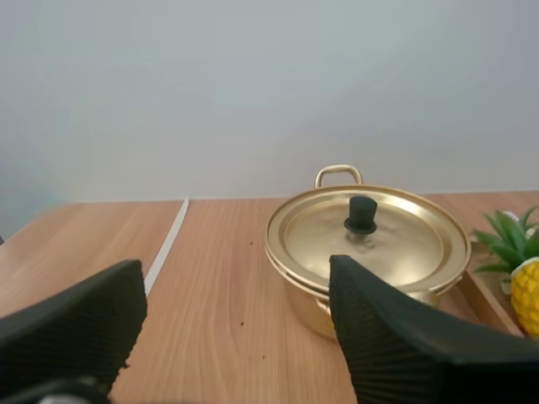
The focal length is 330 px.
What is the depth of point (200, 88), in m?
0.424
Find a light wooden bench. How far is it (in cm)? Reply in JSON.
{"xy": [219, 295], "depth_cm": 32.5}
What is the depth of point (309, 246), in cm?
27.8
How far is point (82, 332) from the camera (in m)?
0.082
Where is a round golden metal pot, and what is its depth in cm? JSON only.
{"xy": [305, 306], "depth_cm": 26.3}
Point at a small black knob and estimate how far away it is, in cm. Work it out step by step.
Pixel: (361, 214)
Edges: (359, 233), (361, 196)
Size in the image = √((361 - 359)² + (233 - 196)²) = 37 px
True size ≈ 3.2 cm
Depth = focal length × true size / size in the image = 330 × 3.2 / 37 = 28.5 cm
